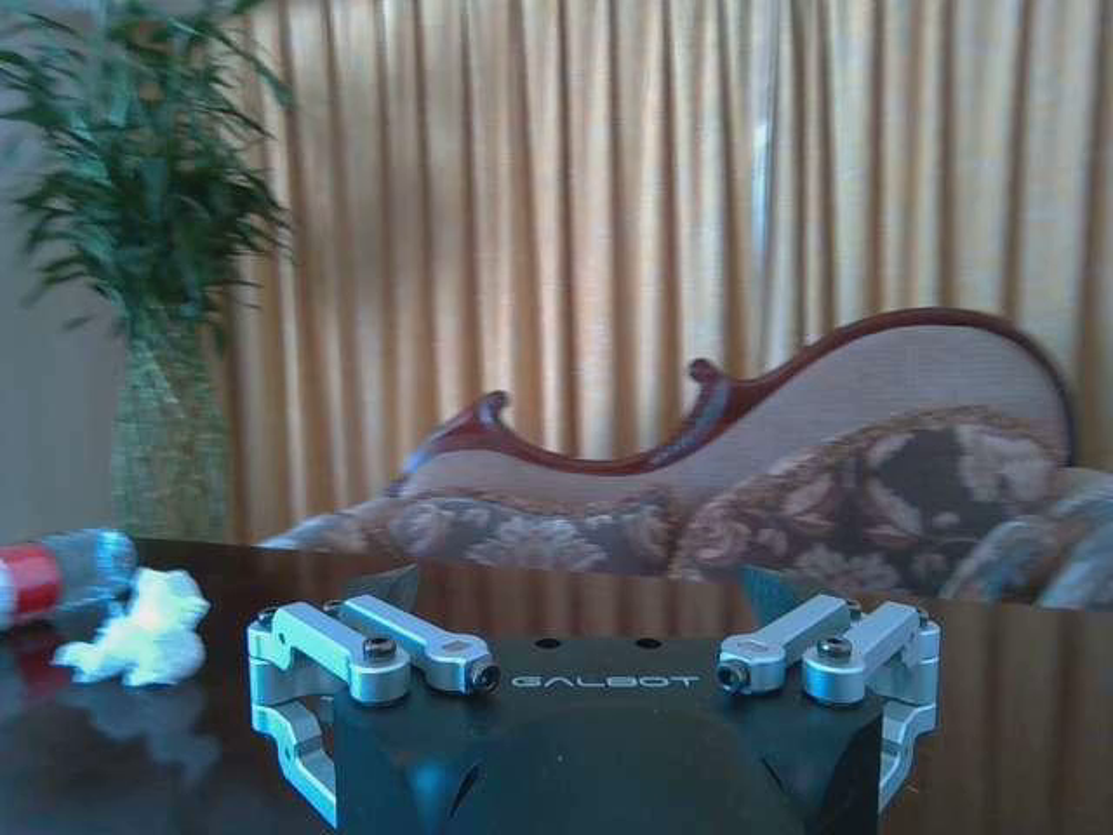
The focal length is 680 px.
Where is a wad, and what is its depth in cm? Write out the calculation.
Location: (139, 632)
Edge pixels: (108, 679), (199, 588)
Apparent span = √((199 - 108)² + (679 - 588)²) = 129 px
True span ≈ 8.0 cm
Depth = focal length · true span / apparent span = 680 · 8.0 / 129 = 42.2 cm
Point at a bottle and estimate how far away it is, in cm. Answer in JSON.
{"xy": [63, 569], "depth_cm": 52.4}
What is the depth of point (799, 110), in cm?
207.8
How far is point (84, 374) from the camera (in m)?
2.64
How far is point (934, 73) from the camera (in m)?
1.99
